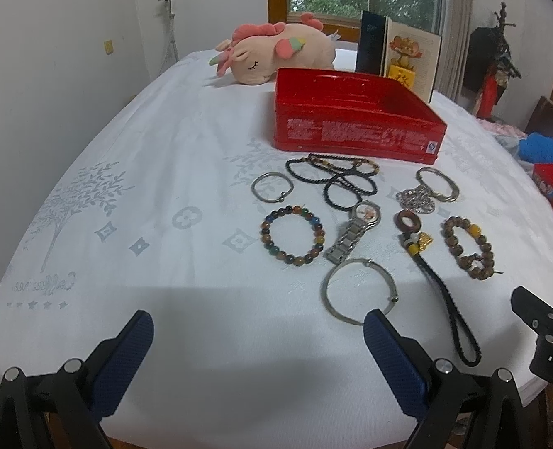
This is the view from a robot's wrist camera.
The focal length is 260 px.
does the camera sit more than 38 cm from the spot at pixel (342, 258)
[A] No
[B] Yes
[A]
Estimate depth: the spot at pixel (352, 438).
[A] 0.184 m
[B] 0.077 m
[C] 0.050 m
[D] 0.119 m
[D]
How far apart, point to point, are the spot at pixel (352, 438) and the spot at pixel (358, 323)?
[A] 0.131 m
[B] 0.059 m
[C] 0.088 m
[C]
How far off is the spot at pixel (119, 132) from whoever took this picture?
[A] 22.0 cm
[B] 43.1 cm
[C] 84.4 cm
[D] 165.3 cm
[B]
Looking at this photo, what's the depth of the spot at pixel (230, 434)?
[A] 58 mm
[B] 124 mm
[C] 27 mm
[B]
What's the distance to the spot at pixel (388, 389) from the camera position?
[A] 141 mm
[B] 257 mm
[A]
